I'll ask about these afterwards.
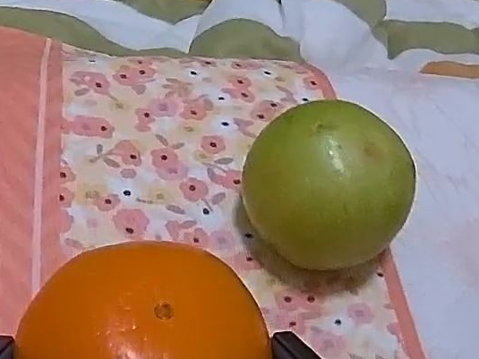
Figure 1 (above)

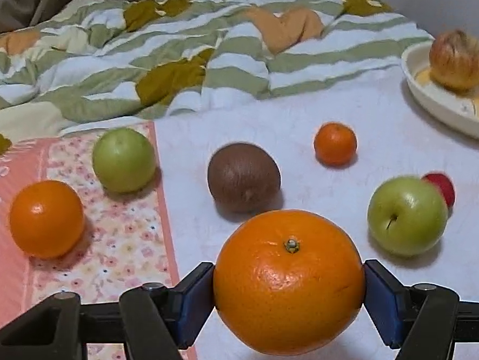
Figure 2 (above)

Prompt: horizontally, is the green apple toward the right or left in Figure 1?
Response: right

